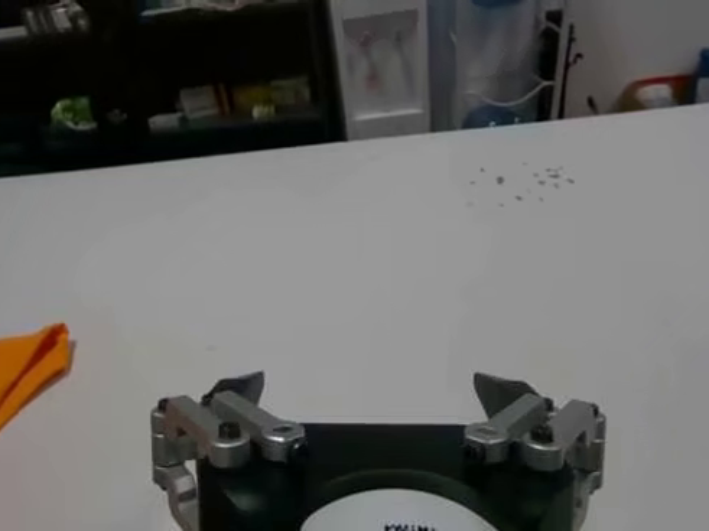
Where along the depth axis is the surface at (x=708, y=284), counting from the camera, in cm? roughly 34.7 cm
Where along the depth axis is the surface at (x=532, y=133), counting from the camera, in cm? roughly 59.2 cm
Where along the depth axis is the surface at (x=298, y=246), counting from the camera, in cm? roughly 45.5 cm
Where along the depth axis is the surface at (x=646, y=159), counting from the camera, in cm? roughly 50.2 cm
Where along the depth axis is the surface at (x=84, y=507), counting from the camera, in cm? roughly 26.8 cm
Where along the depth axis is the surface at (x=435, y=185), counting from the camera, in cm? roughly 51.6 cm
The surface at (x=646, y=159) to the surface at (x=298, y=246), how far, in cm? roughly 37.8 cm
